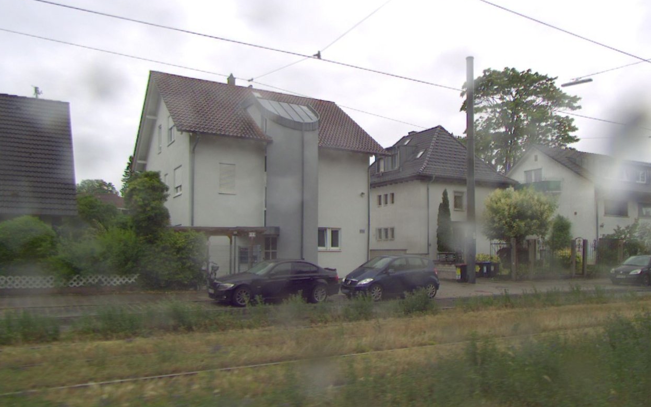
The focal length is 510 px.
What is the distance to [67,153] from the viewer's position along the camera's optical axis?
24297 millimetres

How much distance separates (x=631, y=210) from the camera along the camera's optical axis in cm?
4238

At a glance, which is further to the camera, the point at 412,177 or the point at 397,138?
the point at 397,138

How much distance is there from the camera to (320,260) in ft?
91.8

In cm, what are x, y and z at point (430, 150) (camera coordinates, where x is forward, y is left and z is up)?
(3741, -753, 363)

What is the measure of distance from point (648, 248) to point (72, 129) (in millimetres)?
38261

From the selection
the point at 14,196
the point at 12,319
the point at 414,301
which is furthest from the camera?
the point at 14,196

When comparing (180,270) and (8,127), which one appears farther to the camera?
(8,127)

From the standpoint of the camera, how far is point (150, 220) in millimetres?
18749

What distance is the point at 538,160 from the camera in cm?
4444

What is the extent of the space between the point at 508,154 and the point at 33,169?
4795cm

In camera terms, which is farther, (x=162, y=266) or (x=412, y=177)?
(x=412, y=177)

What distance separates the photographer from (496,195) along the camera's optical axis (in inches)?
1274

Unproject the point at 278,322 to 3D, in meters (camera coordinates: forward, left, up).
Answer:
(10.53, 0.97, -2.37)

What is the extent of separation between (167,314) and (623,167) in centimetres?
4401

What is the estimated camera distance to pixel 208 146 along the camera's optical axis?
25300 mm

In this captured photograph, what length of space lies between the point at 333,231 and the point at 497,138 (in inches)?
1692

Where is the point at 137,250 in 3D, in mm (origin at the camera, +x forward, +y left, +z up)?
(18746, 6868, -1655)

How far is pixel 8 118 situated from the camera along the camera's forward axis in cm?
2466

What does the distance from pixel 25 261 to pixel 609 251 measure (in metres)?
37.9

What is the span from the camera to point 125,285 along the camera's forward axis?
18417mm

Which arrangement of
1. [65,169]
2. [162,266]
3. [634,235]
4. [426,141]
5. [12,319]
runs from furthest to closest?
[634,235] > [426,141] > [65,169] > [162,266] > [12,319]

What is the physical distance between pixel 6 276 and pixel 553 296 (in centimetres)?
1737
